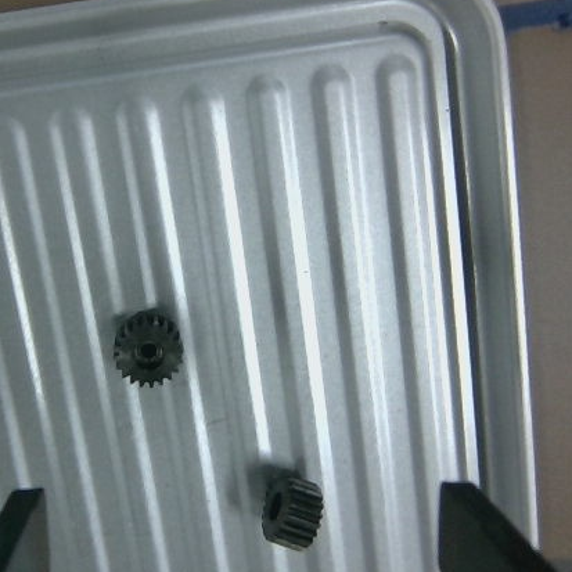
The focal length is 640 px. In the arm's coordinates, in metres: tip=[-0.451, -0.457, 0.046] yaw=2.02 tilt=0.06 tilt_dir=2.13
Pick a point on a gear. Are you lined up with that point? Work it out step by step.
Gear: at (147, 340)
Where the gripper would land: (218, 426)
Offset right in the picture ~ -0.022 m
Offset up in the picture ~ 0.033 m
Picture right, in the arm's axes = (cos(yaw), sin(yaw)) = (cos(2.02), sin(2.02)) = (-0.434, 0.901)
Picture up, in the arm's axes = (-sin(yaw), cos(yaw)) = (-0.901, -0.434)
Move = offset right * picture right + offset up * picture up = -0.022 * (-0.434, 0.901) + 0.033 * (-0.901, -0.434) = (-0.020, -0.034) m
New position = tip + move = (-0.451, -0.457) + (-0.020, -0.034) = (-0.471, -0.491) m
Distance to move = sqrt((-0.020)**2 + (-0.034)**2) = 0.039 m
Lined up (within 0.02 m)? 0.039 >= 0.02, so no
